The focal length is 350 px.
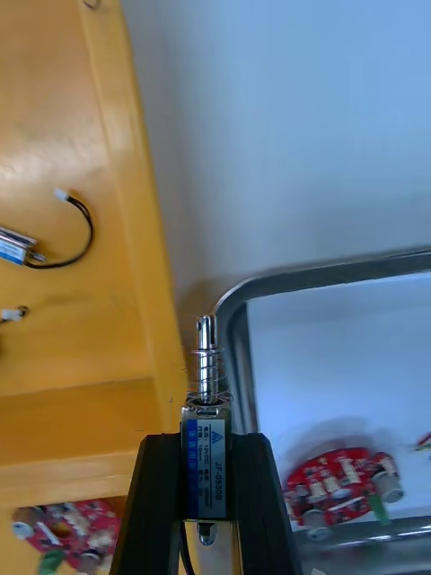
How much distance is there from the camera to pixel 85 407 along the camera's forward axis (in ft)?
0.75

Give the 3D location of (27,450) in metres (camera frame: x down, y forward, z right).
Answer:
(0.097, 0.198, -0.102)

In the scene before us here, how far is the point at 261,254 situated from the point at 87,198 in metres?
0.11

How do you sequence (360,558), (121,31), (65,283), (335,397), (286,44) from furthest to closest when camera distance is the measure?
(360,558) → (335,397) → (65,283) → (286,44) → (121,31)

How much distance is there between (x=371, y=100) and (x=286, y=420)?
0.22m

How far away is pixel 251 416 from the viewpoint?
0.836 feet

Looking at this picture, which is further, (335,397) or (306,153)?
(335,397)

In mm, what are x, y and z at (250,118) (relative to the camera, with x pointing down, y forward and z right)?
(-94, 206, 25)

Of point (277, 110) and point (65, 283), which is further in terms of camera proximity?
point (65, 283)

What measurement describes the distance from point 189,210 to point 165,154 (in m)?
0.04

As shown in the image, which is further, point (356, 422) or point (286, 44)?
point (356, 422)

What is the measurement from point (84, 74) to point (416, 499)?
386 mm

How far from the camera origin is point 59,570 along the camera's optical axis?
296 millimetres

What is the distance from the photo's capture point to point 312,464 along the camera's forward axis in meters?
0.25

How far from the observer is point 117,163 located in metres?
0.15

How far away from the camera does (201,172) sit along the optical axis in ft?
0.70

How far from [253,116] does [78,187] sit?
0.11m

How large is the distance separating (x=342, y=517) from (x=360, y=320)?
0.564 ft

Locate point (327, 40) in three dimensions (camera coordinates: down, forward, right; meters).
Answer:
(-0.133, 0.195, 0.067)

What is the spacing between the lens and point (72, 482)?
7.58 inches

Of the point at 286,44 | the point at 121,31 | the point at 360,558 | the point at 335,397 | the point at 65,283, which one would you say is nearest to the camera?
the point at 121,31

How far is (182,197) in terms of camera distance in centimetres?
21.7

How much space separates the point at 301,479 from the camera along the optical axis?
0.841ft
